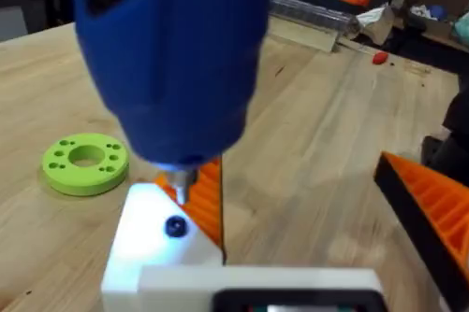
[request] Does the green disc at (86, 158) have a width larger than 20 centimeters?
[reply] No.
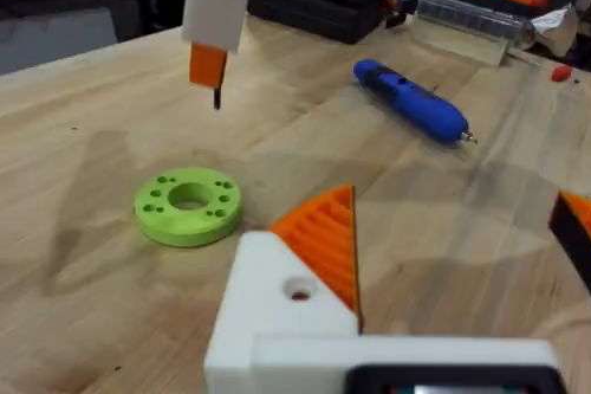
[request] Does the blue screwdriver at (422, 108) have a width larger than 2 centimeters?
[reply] Yes.
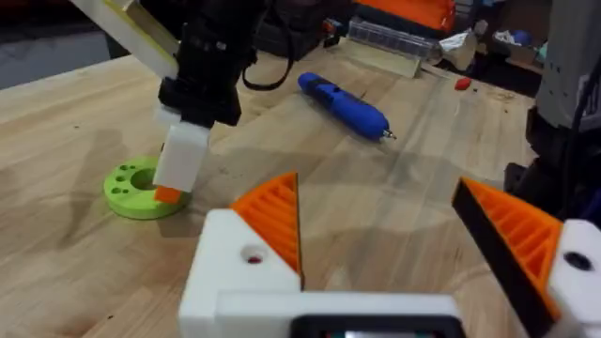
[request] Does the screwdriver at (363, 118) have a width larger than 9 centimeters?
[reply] No.
